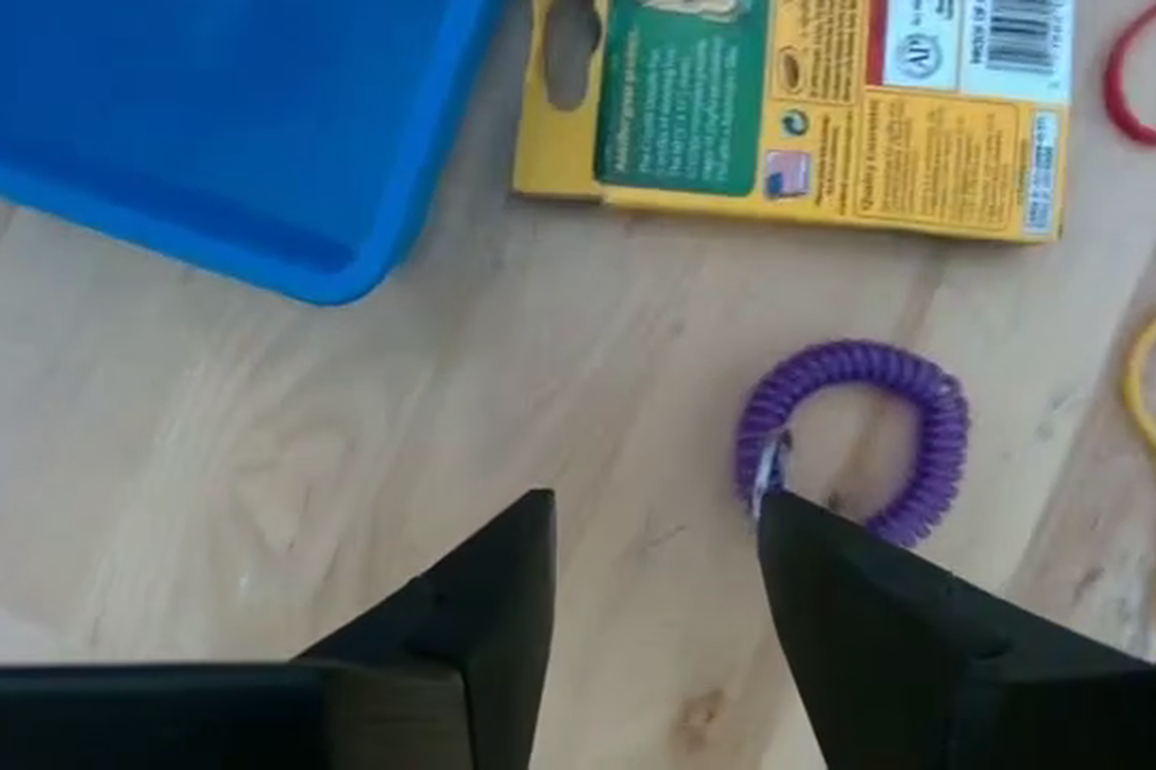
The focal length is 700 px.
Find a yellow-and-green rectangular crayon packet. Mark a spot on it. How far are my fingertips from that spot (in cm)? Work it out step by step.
Where the fingertips would meet: at (660, 512), depth ≈ 11.0 cm
Yellow-and-green rectangular crayon packet: at (795, 97), depth ≈ 14.1 cm
Forward = object depth − fingertip depth = 14.1 − 11.0 = 3.1 cm
Right of the fingertips ≈ 3.0 cm
Down from the fingertips ≈ -7.9 cm
Straight-line distance = √(forward² + right² + down²) = √(3.1² + 3.0² + (-7.9)²) = 9.0 cm
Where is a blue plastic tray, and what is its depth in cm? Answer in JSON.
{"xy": [187, 129], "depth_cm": 14.6}
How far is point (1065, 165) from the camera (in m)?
0.154
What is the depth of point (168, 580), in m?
0.147
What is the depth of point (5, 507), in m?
0.146
